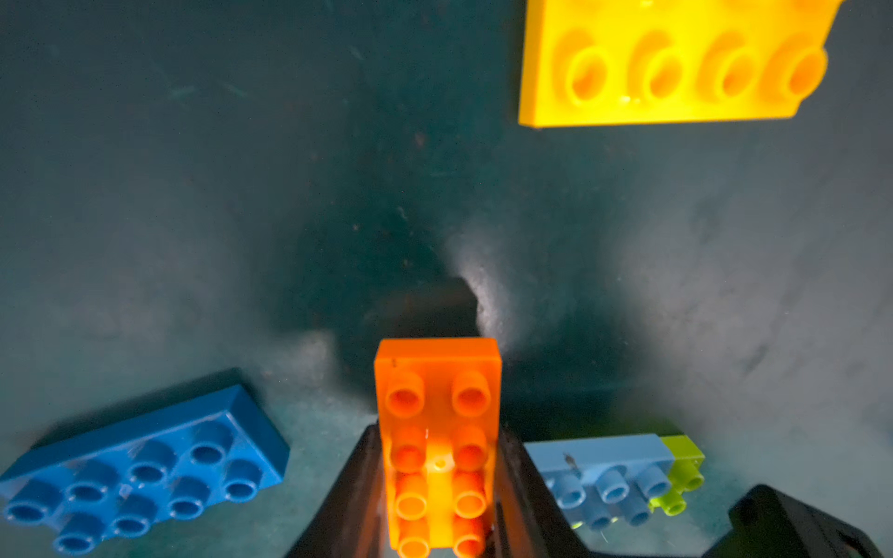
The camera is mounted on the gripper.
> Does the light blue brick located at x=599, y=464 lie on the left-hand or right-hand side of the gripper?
From what I can see, right.
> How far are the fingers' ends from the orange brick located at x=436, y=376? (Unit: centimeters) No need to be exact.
Approximately 3 centimeters.
